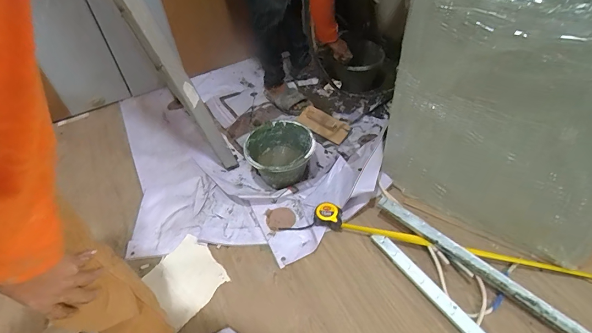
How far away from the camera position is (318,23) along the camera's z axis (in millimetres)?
1320

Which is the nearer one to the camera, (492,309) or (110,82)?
(492,309)

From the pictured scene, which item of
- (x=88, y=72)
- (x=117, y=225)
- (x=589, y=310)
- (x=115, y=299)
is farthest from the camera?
(x=88, y=72)

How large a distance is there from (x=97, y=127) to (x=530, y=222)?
170.3 cm

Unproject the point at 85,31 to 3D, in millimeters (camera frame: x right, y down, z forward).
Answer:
(-942, -604, 1427)

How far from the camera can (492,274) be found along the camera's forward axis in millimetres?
937

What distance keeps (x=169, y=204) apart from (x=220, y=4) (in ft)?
3.261

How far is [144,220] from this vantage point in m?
1.181

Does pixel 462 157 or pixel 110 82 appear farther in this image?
pixel 110 82

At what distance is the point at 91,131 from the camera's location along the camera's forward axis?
150.1 cm

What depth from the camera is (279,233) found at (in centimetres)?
112.8

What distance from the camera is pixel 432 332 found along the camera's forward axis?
2.940 ft

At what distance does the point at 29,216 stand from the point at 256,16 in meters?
1.154

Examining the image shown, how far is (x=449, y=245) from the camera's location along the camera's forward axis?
3.256ft

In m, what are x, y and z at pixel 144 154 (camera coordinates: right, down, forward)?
(-0.668, -0.054, 1.441)

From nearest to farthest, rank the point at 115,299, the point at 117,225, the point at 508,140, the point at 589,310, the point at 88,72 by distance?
the point at 115,299 < the point at 508,140 < the point at 589,310 < the point at 117,225 < the point at 88,72

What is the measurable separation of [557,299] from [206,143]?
1277mm

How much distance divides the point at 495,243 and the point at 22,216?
1160 mm

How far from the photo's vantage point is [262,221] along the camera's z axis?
116.4 centimetres

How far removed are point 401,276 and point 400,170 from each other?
350mm

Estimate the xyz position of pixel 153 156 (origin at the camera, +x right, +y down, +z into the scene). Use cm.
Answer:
(-62.1, -4.6, 142.9)

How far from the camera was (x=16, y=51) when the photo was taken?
242 mm
